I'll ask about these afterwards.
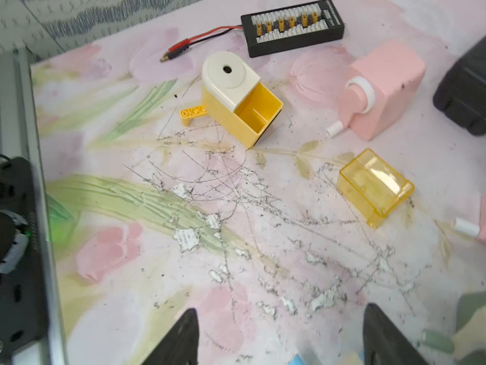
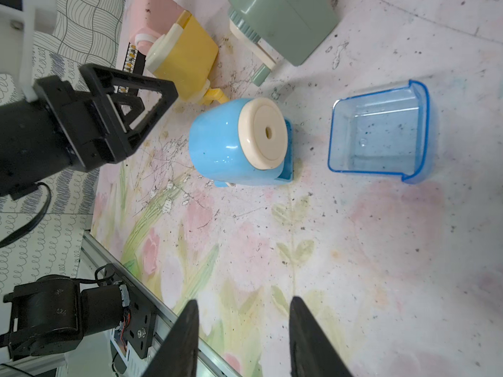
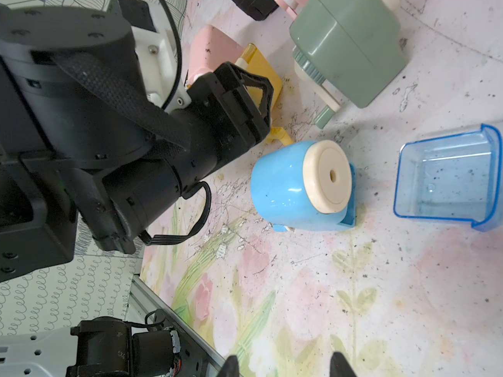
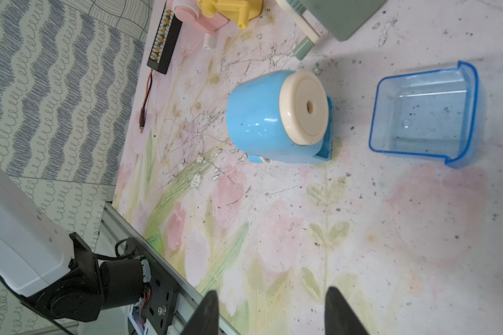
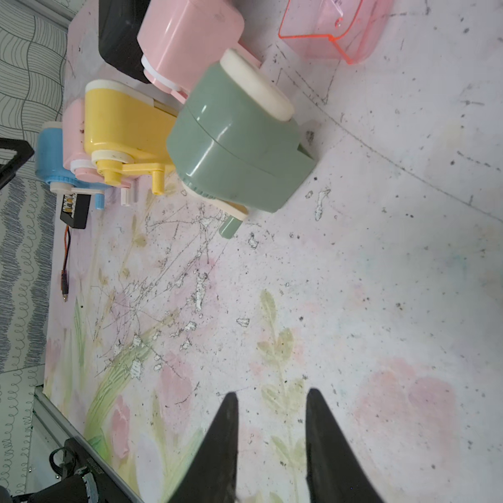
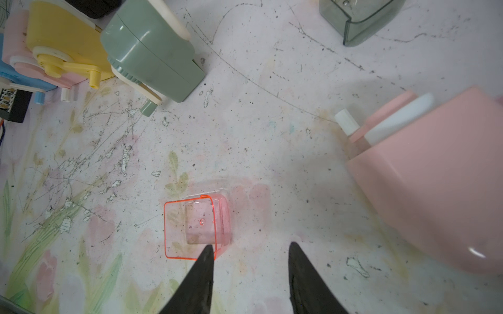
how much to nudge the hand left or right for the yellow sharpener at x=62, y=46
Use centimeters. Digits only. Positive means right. -23.2
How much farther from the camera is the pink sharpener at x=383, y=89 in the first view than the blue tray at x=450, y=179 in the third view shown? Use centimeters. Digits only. 5.6
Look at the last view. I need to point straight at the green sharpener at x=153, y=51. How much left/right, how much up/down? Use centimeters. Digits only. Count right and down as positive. [-8.9, -9.4]
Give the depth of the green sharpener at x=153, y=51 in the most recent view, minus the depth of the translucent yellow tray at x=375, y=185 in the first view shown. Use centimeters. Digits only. -8.8
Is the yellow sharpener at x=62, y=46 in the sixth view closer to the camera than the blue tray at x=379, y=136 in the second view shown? no
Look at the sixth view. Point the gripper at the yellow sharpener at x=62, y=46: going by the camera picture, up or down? up
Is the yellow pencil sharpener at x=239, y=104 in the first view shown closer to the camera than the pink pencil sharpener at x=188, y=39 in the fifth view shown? no
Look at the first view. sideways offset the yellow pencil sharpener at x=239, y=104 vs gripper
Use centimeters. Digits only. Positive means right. -4.0
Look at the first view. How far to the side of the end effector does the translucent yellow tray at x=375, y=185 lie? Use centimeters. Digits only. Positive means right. +9.2
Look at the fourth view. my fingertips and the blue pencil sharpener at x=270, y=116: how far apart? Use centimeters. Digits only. 10.9
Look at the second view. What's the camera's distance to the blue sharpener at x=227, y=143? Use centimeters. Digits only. 16.9
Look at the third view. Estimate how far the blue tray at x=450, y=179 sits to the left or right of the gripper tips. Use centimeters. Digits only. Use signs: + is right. +11.9
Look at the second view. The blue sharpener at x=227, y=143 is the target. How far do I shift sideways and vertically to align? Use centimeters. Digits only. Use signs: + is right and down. [-1.1, -3.1]
